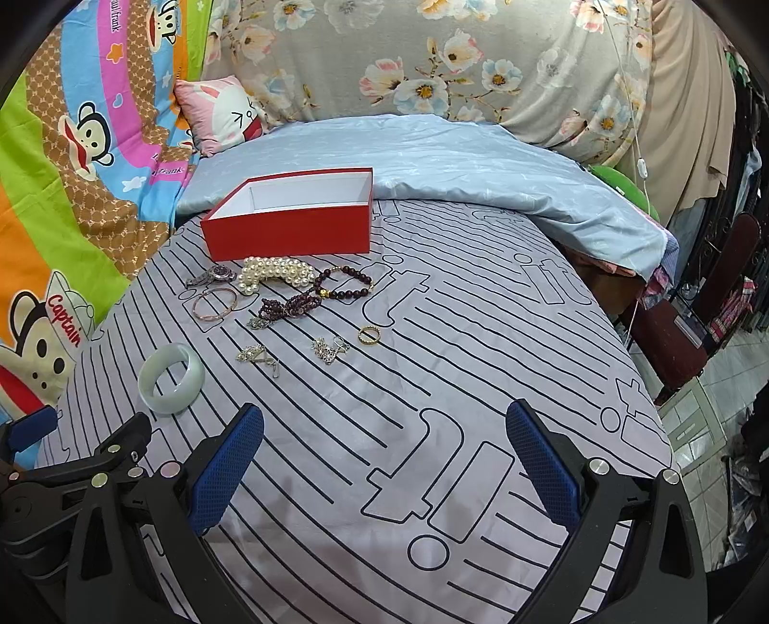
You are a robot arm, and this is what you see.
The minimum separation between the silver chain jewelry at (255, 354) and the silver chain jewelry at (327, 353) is 1.4 inches.
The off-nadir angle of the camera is 47°.
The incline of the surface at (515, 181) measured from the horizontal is 3°.
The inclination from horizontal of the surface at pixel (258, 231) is 89°.
